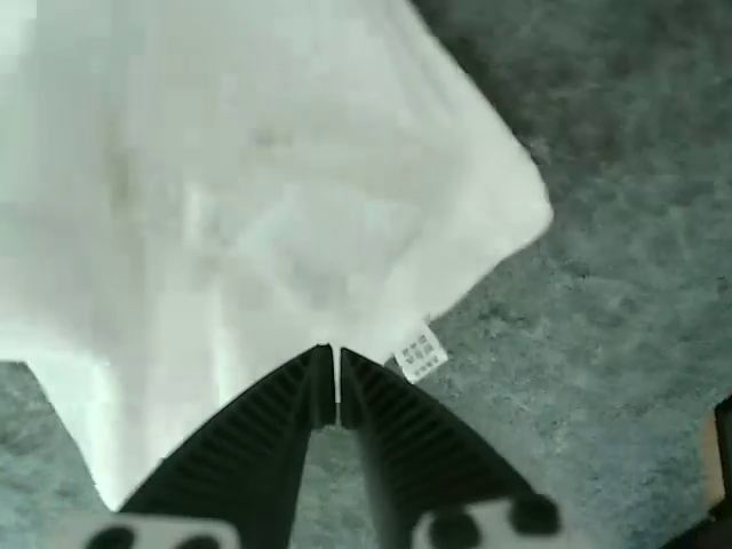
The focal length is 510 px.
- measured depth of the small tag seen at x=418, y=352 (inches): 7.0
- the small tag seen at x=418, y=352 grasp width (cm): 1.6
